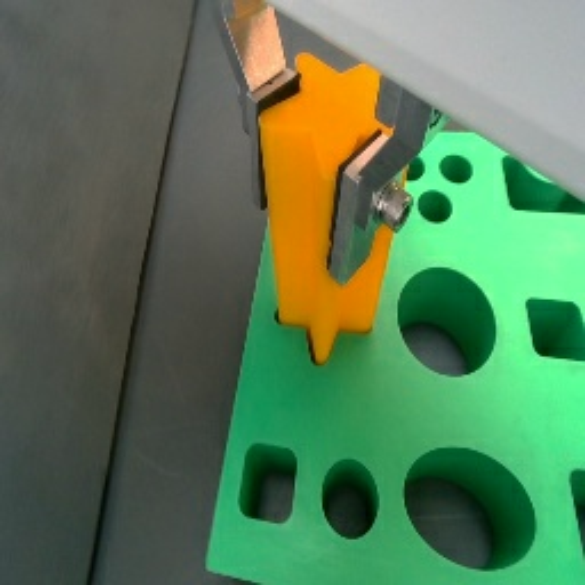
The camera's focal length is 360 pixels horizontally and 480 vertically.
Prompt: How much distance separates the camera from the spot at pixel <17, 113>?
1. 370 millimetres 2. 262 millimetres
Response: 2

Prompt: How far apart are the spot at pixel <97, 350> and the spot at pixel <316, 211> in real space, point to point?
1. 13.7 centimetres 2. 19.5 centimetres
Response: 2

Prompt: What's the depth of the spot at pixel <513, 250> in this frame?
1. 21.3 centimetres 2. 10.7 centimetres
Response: 1

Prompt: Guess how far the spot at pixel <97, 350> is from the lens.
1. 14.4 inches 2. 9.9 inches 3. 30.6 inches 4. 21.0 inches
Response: 2

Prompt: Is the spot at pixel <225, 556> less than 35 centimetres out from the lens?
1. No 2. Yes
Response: 2

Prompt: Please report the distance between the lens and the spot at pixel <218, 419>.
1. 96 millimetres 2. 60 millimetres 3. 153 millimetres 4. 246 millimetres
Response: 4

